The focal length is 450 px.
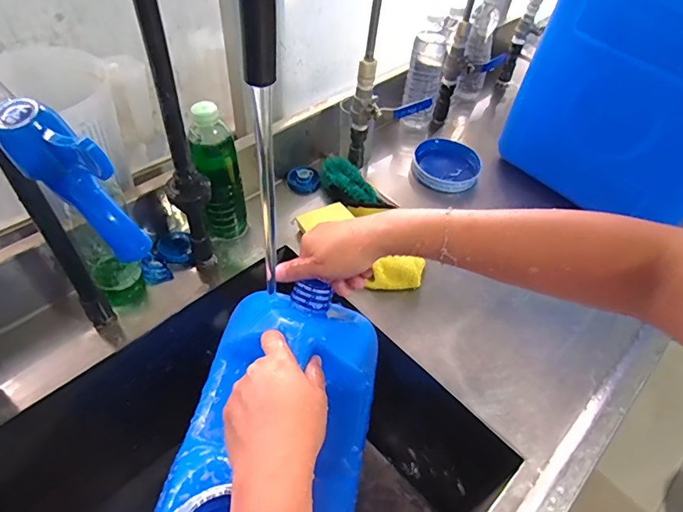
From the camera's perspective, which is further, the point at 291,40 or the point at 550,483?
the point at 291,40

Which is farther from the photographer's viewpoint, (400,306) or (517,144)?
(517,144)

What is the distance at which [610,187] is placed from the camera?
72.5cm

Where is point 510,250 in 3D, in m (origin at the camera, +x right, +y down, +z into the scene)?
(0.136, -0.005, 0.360)

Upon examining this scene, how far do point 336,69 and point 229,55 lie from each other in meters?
0.231

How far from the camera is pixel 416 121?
0.895 metres

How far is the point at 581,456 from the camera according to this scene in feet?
1.676

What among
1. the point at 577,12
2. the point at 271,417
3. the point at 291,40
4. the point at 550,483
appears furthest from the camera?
the point at 291,40

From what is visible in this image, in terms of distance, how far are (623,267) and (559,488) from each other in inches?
11.66

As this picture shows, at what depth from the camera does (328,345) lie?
0.417m

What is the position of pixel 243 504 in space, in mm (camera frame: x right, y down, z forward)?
(-64, 163, 293)

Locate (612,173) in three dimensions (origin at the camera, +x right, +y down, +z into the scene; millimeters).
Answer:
(428, -130, 709)

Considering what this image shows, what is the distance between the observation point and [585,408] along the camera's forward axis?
0.550 m

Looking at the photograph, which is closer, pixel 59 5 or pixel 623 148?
pixel 59 5

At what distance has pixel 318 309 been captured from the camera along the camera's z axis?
0.439 meters

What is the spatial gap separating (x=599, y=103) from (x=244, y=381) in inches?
24.89

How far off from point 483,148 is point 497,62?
0.558ft

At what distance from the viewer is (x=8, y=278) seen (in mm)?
530

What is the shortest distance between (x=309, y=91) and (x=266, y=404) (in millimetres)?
657

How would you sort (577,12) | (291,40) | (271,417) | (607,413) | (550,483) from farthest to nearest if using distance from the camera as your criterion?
(291,40) → (577,12) → (607,413) → (550,483) → (271,417)

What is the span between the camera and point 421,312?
63.2 cm

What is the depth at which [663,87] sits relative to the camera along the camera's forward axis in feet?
1.922

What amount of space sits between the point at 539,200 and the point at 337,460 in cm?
60.2
